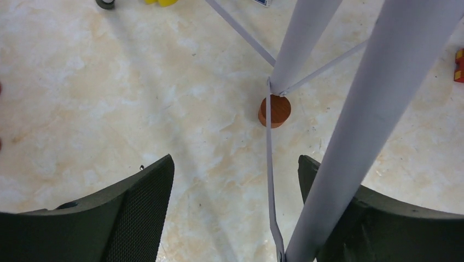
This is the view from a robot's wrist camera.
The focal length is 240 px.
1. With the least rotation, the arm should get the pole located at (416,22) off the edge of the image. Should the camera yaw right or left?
Left.
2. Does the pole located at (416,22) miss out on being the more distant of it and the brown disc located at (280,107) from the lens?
Yes.
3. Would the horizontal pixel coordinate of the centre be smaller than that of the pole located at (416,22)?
Yes.
